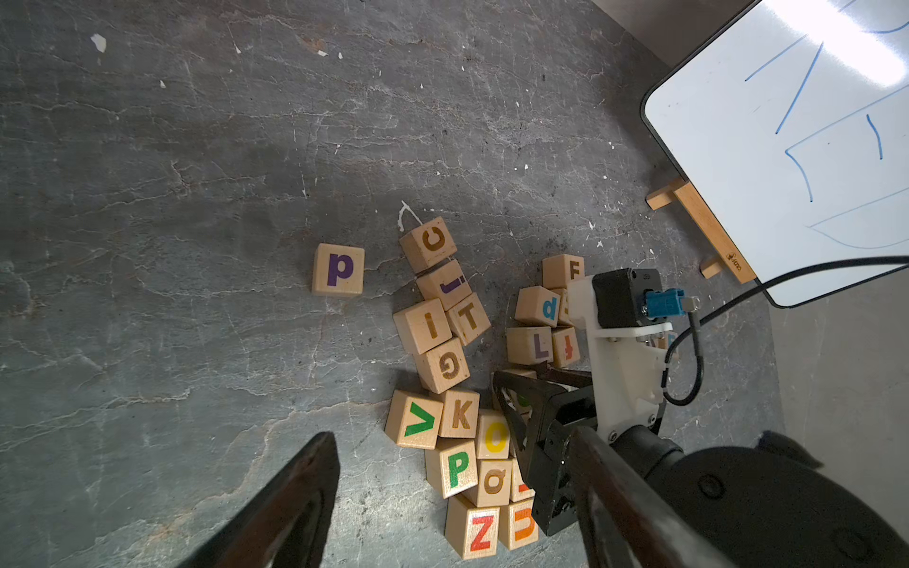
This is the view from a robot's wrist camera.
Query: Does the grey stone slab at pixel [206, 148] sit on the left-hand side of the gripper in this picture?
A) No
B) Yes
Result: B)
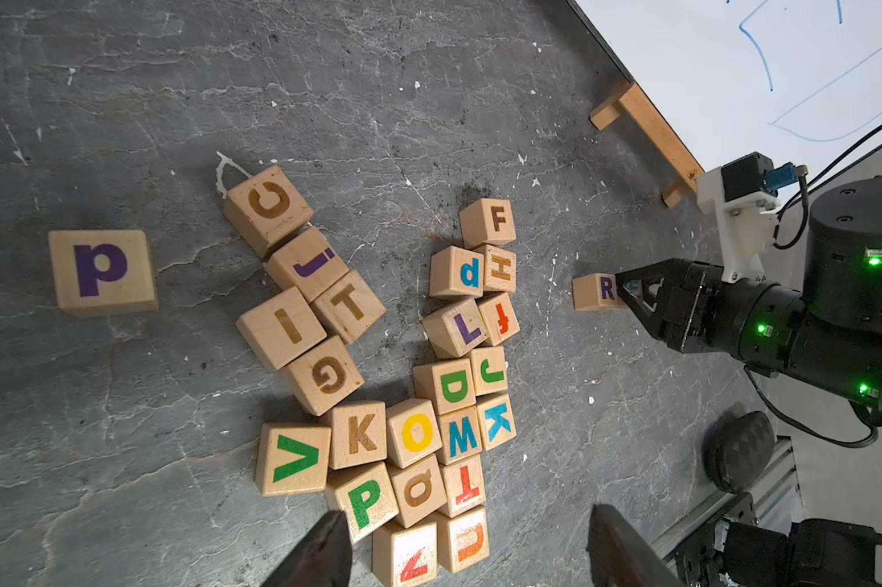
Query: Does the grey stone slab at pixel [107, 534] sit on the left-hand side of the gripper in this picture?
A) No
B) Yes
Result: B)
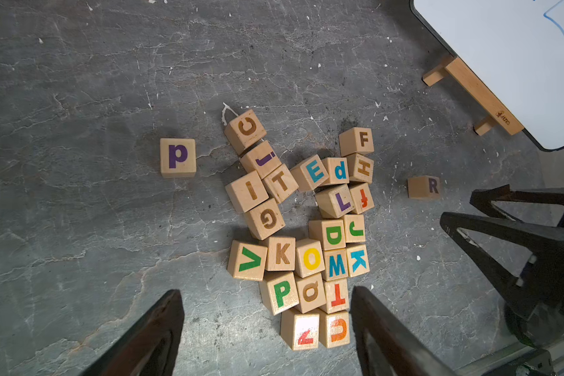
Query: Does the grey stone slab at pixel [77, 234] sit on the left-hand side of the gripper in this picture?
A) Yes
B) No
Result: A)
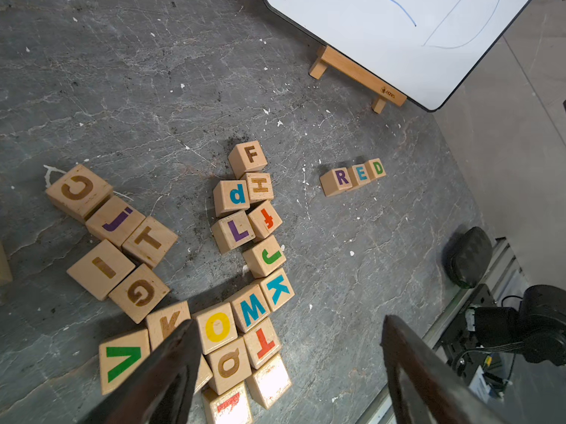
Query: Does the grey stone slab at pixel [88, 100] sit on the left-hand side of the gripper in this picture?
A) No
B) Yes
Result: B)
